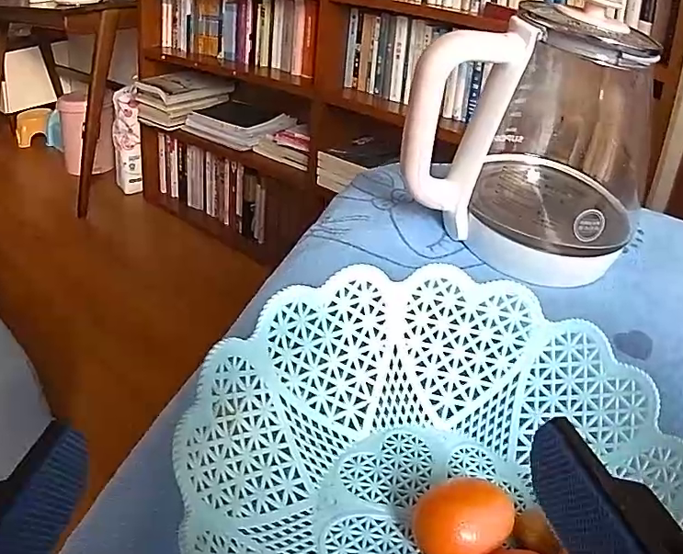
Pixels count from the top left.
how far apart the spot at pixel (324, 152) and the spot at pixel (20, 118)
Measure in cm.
About 189.1 centimetres.
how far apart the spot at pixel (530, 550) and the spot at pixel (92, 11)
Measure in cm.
About 190.1 centimetres.
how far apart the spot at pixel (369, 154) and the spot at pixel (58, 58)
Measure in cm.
About 212.2 centimetres.
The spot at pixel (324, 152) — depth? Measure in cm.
About 147.4 centimetres.
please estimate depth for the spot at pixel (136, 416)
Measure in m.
About 1.183 metres.
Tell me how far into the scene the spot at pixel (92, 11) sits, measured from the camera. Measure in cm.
About 157.5 centimetres.
